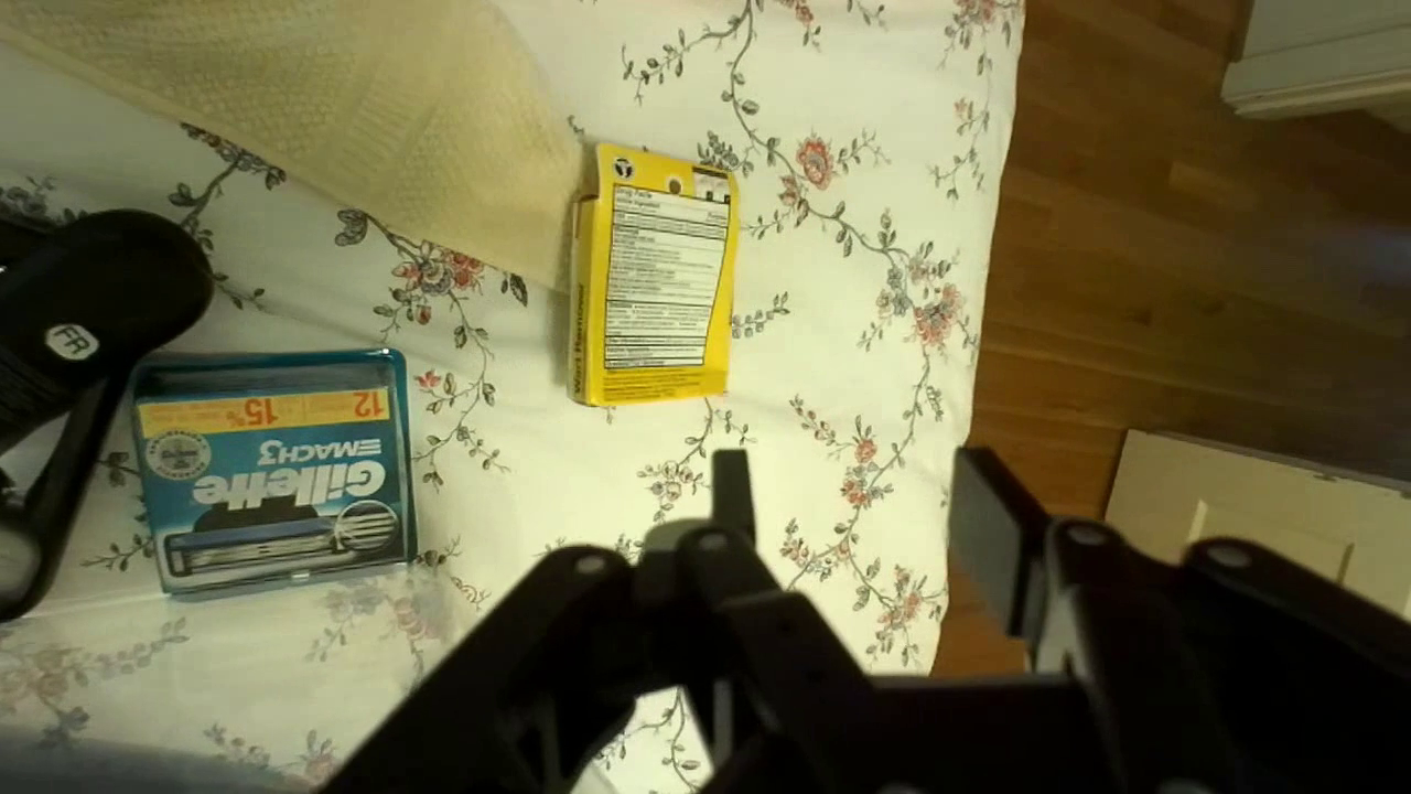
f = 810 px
### What's the biggest dimension of the small yellow box? Reply in plain English.
In the real world, the longest dimension of the small yellow box is about 11.8 cm.

### Tell me the distance between the camera and the small yellow box. Reply in plain English.
The range from the camera to the small yellow box is 38.0 cm.

### Report the depth value at the Gillette pack. Reply in plain English.
The z-distance from the camera to the Gillette pack is 31.9 cm.

